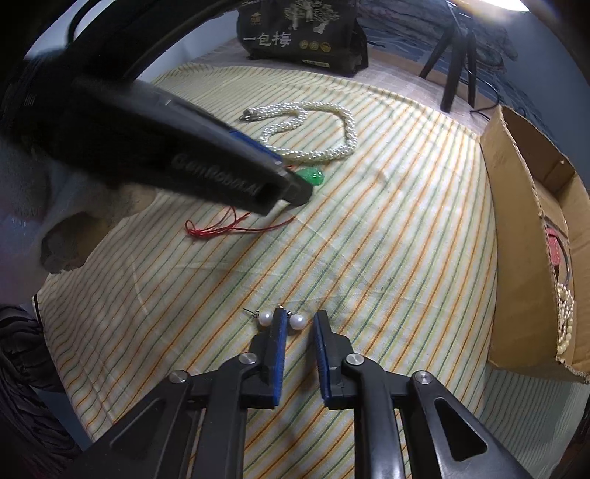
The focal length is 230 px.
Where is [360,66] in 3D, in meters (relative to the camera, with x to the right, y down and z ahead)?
(0.100, -0.298, 0.254)

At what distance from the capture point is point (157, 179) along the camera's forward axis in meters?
0.05

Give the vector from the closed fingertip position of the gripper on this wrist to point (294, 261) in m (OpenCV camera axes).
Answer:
(-0.002, -0.033, 0.005)

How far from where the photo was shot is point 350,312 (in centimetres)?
12.0

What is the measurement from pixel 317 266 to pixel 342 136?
0.12 meters

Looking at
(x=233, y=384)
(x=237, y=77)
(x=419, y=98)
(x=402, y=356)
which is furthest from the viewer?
(x=237, y=77)

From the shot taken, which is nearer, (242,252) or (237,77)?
(242,252)

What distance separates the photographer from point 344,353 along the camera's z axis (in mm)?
84

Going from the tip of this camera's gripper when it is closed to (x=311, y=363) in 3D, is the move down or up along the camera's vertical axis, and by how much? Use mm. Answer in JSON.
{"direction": "down", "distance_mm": 20}

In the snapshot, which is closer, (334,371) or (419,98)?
(334,371)

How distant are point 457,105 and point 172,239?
0.41 m

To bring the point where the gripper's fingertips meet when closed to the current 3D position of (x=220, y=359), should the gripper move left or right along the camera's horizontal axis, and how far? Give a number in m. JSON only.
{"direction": "left", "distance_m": 0.044}

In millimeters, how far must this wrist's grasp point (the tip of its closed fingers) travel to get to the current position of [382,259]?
61

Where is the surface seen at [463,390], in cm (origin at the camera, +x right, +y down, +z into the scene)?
(10.2, 8.3, 9.2)

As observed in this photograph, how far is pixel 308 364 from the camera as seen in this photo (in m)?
0.11

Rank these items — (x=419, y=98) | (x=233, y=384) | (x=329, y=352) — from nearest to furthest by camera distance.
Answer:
(x=233, y=384) < (x=329, y=352) < (x=419, y=98)

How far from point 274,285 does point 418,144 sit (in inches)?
7.11

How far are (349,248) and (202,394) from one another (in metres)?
0.11

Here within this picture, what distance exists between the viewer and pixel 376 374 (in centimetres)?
6.8

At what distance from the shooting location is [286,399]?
0.339ft

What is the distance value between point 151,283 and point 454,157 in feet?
0.93

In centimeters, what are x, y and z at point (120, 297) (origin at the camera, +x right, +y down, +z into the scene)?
(-13.5, 3.1, 13.3)

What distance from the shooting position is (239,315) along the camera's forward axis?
123 millimetres

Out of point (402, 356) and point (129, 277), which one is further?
point (129, 277)

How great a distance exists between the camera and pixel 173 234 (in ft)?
0.49

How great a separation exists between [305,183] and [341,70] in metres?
0.26

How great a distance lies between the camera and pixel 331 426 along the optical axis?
0.10m
